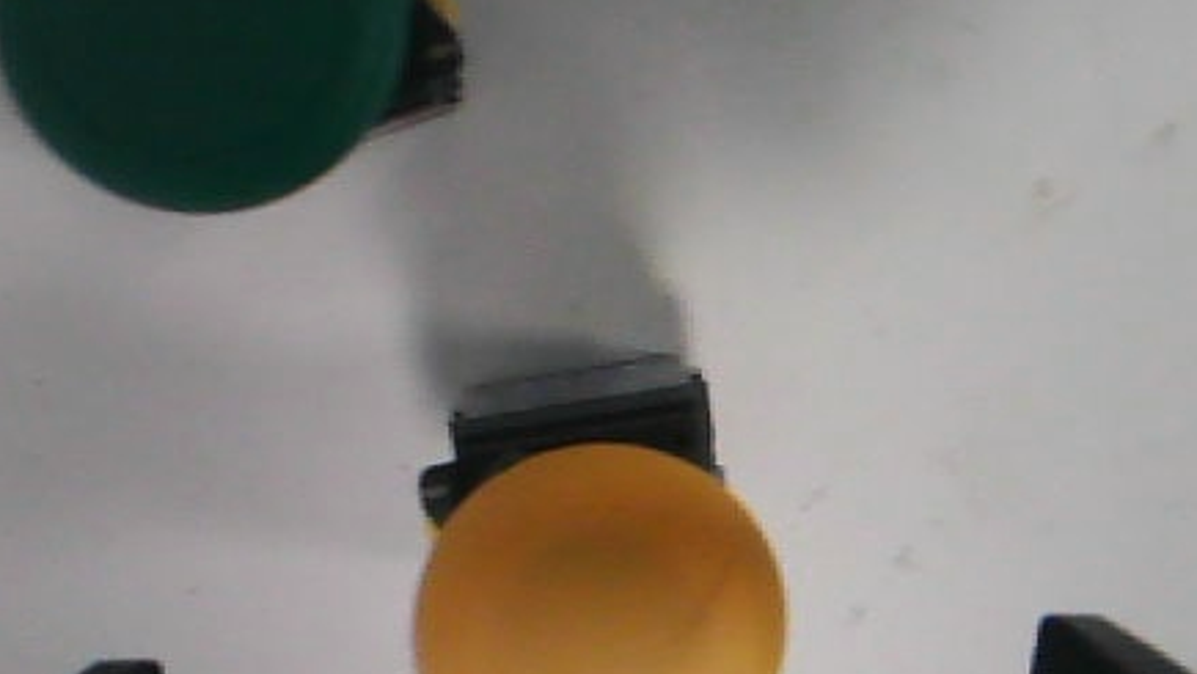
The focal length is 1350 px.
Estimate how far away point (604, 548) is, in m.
0.140
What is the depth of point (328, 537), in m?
0.219
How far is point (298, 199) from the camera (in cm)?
21.0
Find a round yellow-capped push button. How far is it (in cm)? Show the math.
Pixel: (601, 617)
Endpoints: (414, 625), (788, 625)
Apparent size = 788 - 414 = 374 px
Physical size ≈ 4.0 cm
Depth = focal length * physical size / apparent size = 1350 * 4.0 / 374 = 14.4 cm
